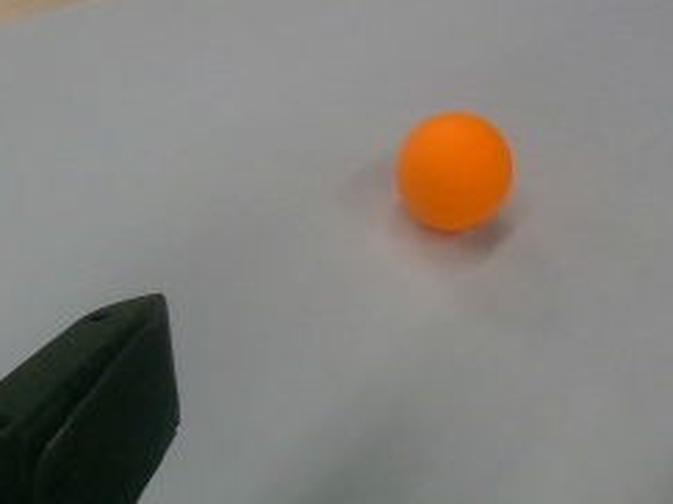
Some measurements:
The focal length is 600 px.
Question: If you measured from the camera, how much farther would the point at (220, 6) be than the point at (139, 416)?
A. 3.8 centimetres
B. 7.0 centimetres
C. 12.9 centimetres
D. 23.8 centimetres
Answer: D

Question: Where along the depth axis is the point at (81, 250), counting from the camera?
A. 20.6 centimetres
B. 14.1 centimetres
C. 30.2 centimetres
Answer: A

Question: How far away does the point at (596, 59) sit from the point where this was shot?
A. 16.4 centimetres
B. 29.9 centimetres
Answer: B

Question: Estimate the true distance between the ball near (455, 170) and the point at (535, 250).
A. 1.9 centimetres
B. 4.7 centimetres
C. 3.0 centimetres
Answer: B

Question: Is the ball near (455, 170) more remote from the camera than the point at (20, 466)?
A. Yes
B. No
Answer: A

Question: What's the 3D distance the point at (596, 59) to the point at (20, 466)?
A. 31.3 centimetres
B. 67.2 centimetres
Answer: A

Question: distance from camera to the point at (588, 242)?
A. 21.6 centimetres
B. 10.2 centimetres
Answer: A

